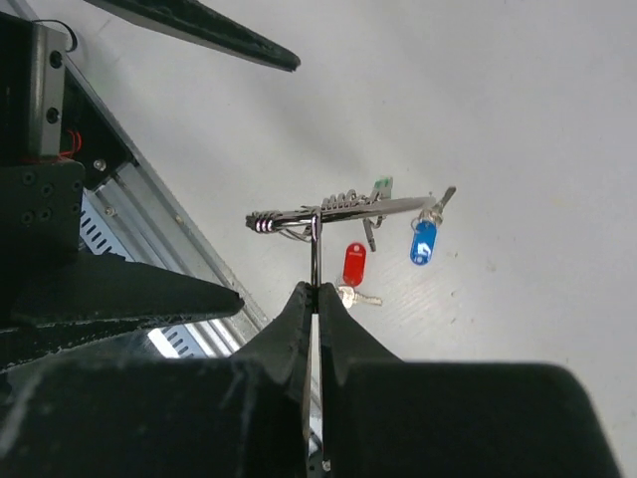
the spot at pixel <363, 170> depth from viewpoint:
43 centimetres.
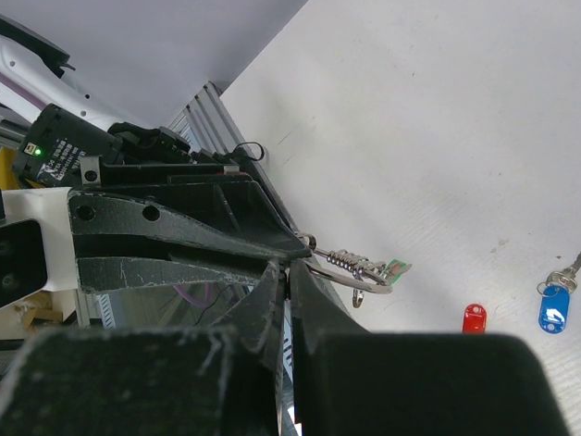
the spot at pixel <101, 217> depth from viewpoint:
18 centimetres.
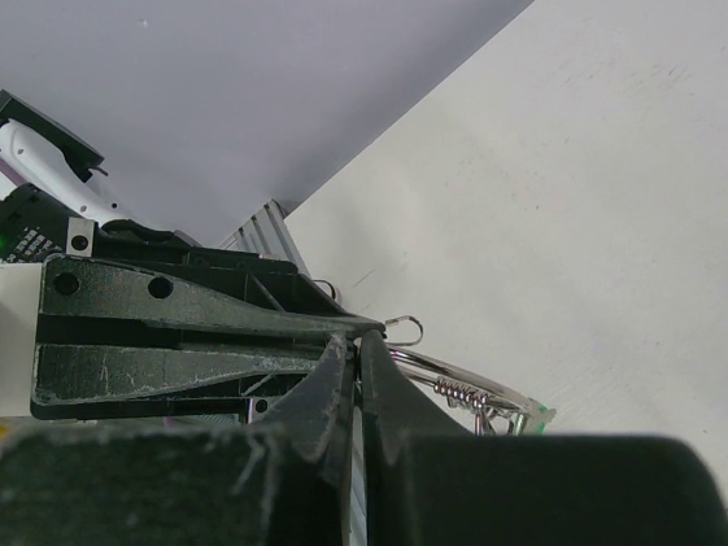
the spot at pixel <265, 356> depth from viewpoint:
17 centimetres.
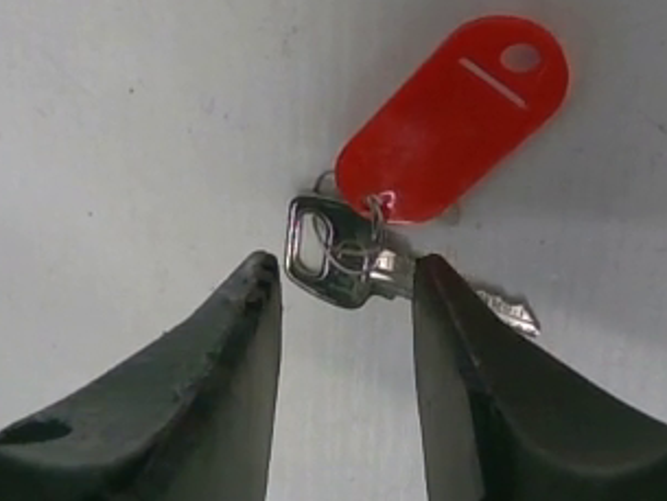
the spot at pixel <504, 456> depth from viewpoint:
7 centimetres.
